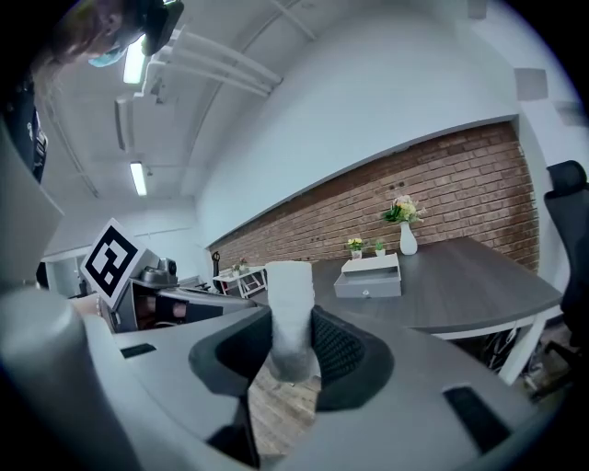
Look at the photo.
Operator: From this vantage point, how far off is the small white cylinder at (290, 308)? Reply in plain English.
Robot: From the lens, the small white cylinder at (290, 308) is about 0.09 m away.
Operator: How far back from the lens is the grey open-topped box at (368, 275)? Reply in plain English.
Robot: Along the camera's viewing axis, the grey open-topped box at (368, 275) is 0.54 m out.
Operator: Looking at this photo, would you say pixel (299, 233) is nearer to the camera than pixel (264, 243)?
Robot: Yep
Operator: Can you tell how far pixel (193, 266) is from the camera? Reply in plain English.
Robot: The estimated depth of pixel (193, 266) from the camera is 2.90 m.
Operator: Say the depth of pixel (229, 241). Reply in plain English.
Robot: Pixel (229, 241) lies at roughly 2.44 m from the camera.
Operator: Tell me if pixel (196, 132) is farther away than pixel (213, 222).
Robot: Nope
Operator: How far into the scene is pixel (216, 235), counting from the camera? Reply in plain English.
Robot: In camera coordinates, pixel (216, 235) has a depth of 2.49 m.
